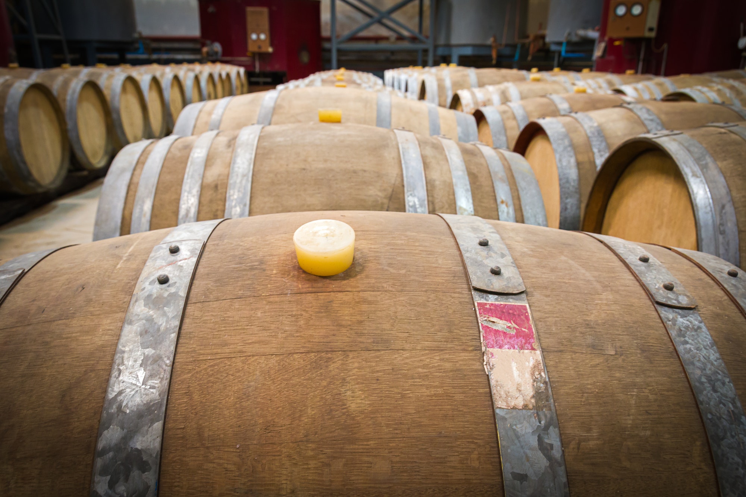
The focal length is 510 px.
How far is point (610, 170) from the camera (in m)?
1.079
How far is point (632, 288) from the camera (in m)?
0.598
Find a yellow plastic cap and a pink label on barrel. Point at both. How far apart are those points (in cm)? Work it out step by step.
Yellow plastic cap: pixel (324, 247), depth ≈ 56.0 cm
Pink label on barrel: pixel (505, 326), depth ≈ 53.7 cm
Offset in the image plane ≈ 21.2 cm
Depth offset = 56.0 - 53.7 = 2.3 cm
Straight-line distance = sqrt(offset in the image plane^2 + depth offset^2) = sqrt(21.2^2 + 2.3^2) = 21.3 cm
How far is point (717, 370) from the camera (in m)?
0.533
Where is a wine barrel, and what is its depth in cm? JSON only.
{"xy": [309, 179], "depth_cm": 96.6}
